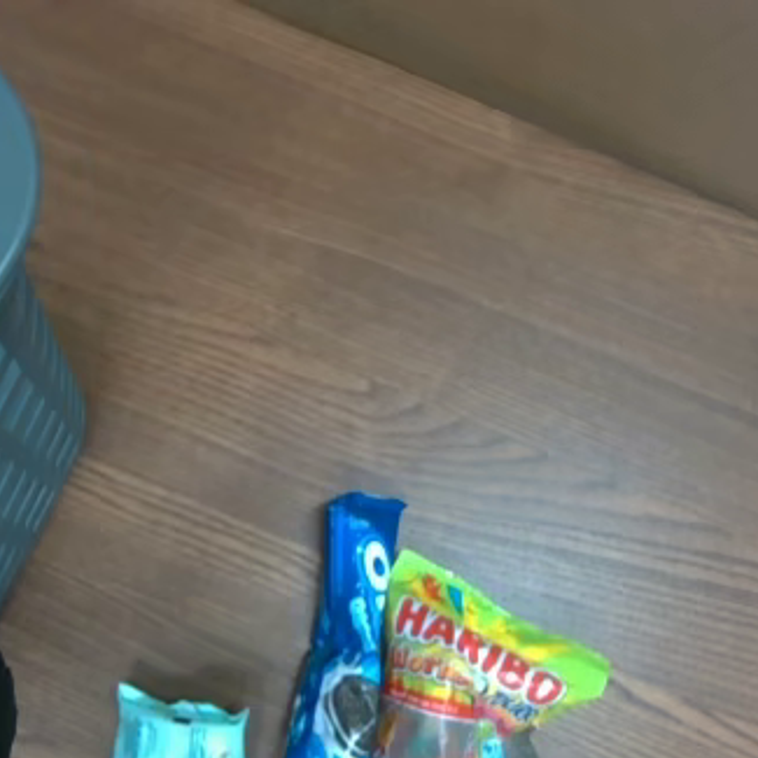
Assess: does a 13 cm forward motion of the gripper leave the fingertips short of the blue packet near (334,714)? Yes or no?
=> Yes.
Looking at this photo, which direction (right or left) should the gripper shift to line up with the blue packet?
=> left
